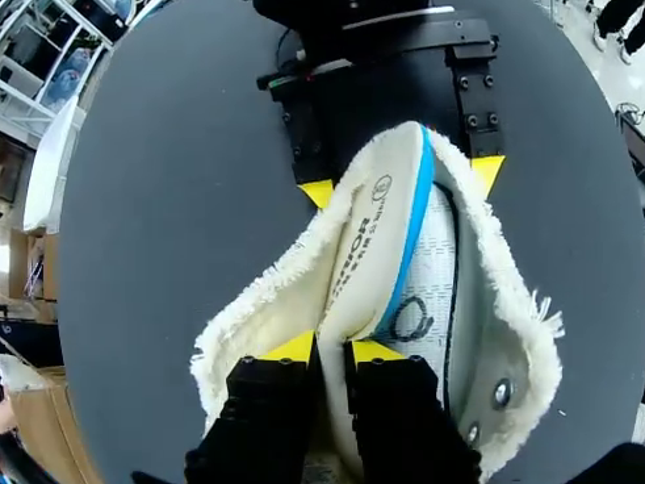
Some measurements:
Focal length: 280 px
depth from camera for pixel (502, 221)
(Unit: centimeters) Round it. 15 centimeters
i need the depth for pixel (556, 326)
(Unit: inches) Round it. 5 inches
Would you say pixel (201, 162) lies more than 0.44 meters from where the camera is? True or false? False
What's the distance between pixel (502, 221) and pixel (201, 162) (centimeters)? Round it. 23 centimeters
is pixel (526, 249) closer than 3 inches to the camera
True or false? False
